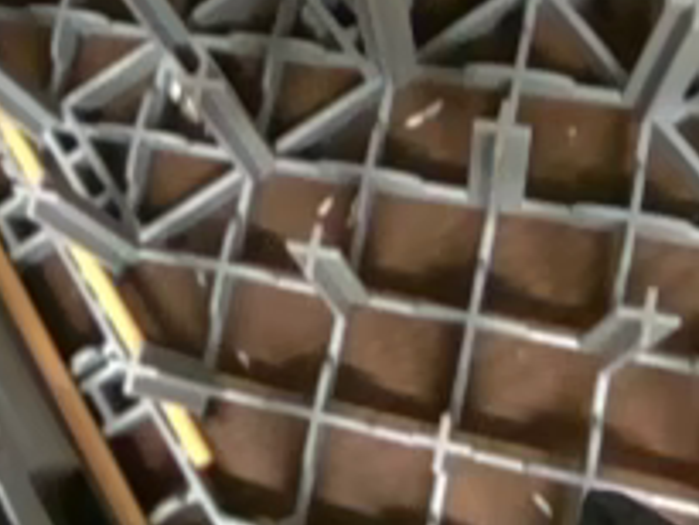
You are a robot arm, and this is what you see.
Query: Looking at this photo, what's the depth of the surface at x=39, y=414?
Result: 332 millimetres.
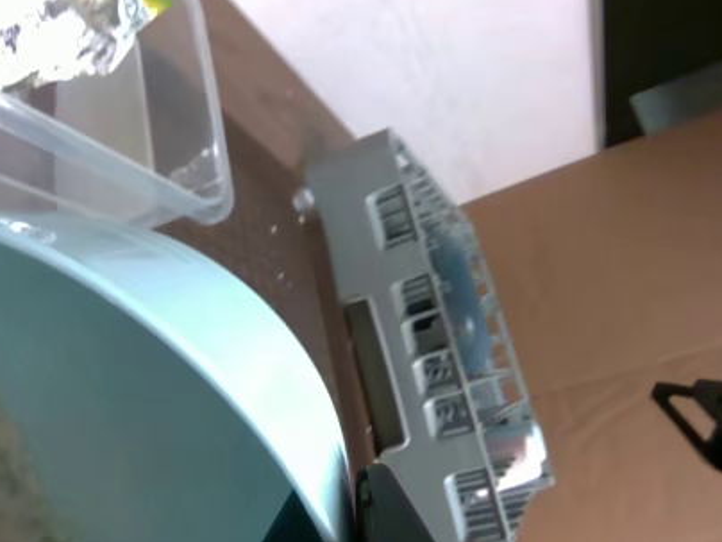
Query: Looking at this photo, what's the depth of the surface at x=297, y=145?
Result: 632 millimetres.
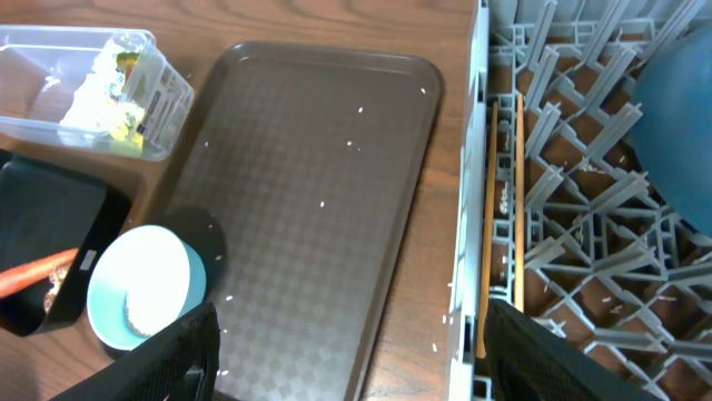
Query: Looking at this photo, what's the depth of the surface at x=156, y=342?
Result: 70 millimetres.
